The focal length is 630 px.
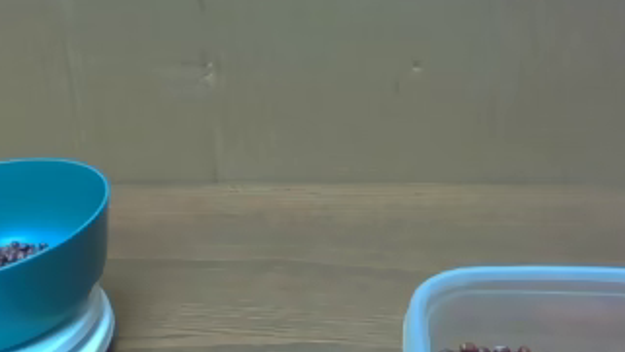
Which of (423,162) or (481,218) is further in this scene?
(423,162)

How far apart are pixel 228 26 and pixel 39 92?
215 mm

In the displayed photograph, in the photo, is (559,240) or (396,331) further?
(559,240)

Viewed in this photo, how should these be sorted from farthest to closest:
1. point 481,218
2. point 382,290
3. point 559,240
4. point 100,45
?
point 100,45 > point 481,218 > point 559,240 > point 382,290

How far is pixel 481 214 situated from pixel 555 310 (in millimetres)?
219

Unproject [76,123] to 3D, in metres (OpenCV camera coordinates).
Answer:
(-0.248, -0.056, 0.637)

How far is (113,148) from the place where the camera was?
0.644 m

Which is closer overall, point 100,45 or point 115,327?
point 115,327

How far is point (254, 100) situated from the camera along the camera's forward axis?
61.1 cm

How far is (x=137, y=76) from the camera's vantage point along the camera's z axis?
0.612m

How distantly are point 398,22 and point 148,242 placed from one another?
0.289 meters

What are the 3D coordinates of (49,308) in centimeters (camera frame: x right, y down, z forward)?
(-14.6, 7.4, 33.1)

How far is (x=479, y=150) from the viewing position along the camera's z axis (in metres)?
0.608

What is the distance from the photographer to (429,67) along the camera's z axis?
0.585m

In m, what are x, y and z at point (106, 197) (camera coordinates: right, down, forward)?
(-0.123, 0.013, 0.363)

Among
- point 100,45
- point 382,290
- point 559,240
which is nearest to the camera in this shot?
point 382,290

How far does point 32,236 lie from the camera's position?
1.438ft

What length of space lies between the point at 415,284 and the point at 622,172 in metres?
0.253

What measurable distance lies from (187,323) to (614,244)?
0.322 metres

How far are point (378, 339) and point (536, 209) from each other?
229 millimetres

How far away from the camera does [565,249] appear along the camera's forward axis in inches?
19.88

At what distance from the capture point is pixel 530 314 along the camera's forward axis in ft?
1.133

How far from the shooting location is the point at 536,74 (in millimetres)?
579
